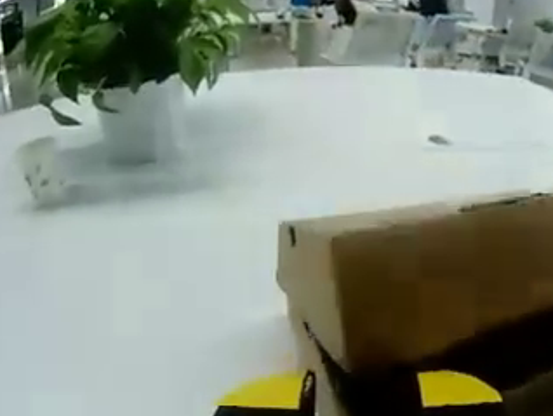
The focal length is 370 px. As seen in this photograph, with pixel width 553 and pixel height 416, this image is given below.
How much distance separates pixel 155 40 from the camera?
1.402ft

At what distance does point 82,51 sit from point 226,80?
0.59m

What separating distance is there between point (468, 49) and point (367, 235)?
4864 millimetres

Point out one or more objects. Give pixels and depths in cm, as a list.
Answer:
- potted plant [136,42]: 41.6 cm

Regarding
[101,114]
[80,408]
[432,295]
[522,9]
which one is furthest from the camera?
[522,9]

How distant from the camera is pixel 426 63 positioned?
235.8 cm

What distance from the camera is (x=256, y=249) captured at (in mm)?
365

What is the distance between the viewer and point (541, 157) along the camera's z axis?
0.51 meters

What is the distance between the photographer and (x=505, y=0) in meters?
4.82

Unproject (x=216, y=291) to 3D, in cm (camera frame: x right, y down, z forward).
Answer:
(-5.5, 7.3, 32.1)

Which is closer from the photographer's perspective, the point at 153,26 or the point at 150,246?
the point at 150,246

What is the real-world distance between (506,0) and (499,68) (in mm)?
3155

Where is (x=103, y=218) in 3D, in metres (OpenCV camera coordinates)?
(-0.221, 0.012, 0.430)

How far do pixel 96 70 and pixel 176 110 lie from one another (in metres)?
0.15

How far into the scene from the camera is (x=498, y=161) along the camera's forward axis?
0.50 meters

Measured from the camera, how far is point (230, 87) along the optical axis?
0.88 metres

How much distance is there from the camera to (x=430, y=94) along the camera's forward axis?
2.641 feet

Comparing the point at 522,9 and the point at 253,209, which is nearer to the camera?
the point at 253,209
